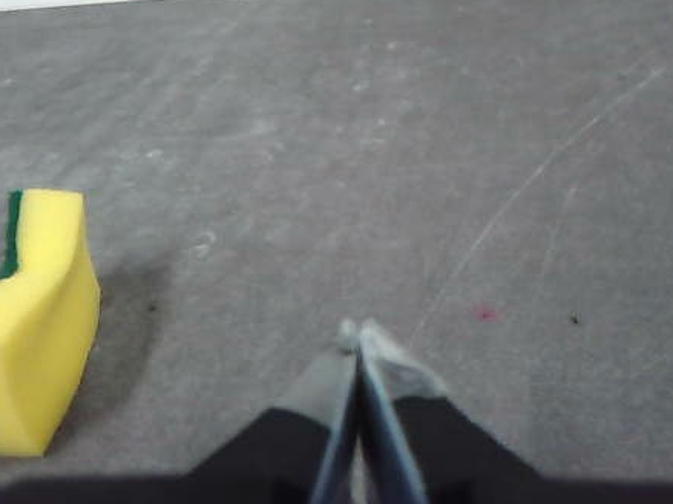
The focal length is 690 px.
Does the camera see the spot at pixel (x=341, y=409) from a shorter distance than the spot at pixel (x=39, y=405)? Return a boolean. True
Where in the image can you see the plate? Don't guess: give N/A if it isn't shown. N/A
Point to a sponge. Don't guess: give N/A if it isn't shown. (x=19, y=320)
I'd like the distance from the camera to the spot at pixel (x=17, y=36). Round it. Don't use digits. Seventy-four centimetres
